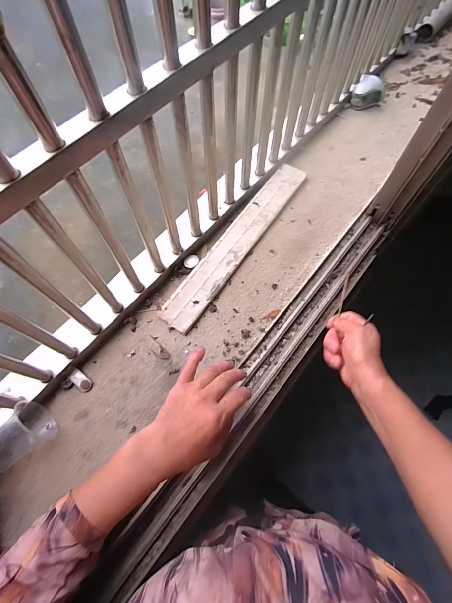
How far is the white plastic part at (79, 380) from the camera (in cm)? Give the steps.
Edges: (72, 372), (90, 389)
True span ≈ 4.1 cm
Span in the image = √((90 - 72)² + (389 - 372)²) = 25 px
Focal length ≈ 310 px
Depth = focal length × true span / span in the image = 310 × 4.1 / 25 = 50.8 cm
